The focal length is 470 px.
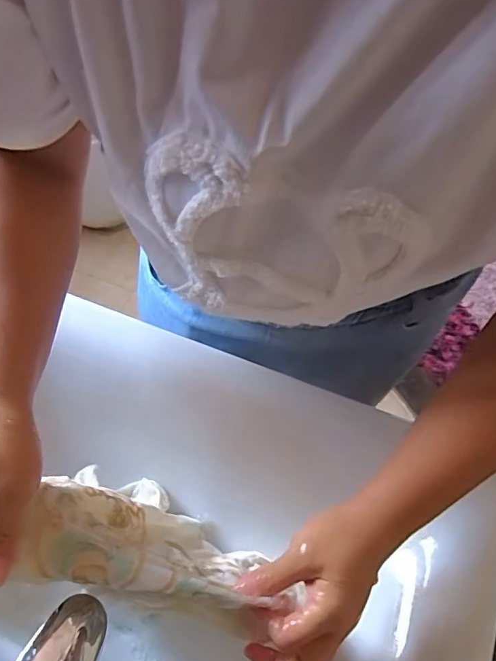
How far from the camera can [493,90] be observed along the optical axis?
20.7 cm

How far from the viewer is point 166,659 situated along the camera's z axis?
1.291ft

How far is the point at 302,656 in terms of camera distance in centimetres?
28.3

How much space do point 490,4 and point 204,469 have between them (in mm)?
454

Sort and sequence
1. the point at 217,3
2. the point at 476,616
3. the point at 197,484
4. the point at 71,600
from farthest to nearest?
1. the point at 197,484
2. the point at 476,616
3. the point at 71,600
4. the point at 217,3

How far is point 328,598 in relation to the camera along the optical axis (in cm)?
27.5

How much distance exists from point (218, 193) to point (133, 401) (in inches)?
13.39

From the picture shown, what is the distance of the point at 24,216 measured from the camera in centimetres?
32.0

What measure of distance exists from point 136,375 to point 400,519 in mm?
340

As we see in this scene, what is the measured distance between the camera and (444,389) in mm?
339

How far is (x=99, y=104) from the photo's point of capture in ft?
0.844

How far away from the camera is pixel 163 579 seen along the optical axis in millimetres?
261

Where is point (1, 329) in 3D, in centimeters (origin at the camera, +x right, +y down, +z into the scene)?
(-15.8, 0.0, 28.5)

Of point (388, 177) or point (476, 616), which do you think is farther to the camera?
point (476, 616)

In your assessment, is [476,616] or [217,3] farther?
[476,616]

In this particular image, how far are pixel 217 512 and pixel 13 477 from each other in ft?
1.060

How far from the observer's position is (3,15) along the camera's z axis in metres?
0.241

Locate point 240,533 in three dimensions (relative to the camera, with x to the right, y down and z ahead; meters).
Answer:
(-0.009, 0.233, 0.502)

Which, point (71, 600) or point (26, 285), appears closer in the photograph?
point (71, 600)

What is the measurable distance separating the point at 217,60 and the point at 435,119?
91 mm

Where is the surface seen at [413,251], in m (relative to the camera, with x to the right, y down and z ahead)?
(0.079, -0.035, 0.264)

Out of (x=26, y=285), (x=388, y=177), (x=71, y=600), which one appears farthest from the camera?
(x=26, y=285)

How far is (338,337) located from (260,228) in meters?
0.190
